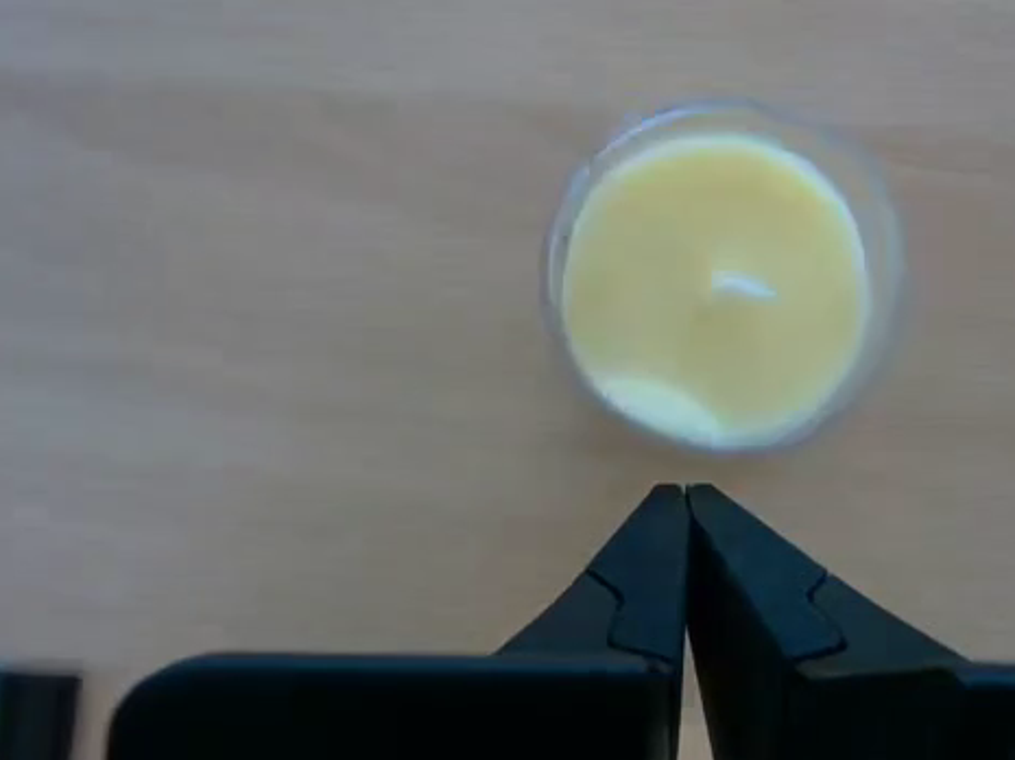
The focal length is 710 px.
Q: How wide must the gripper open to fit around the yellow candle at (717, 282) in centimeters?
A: 4.7 cm
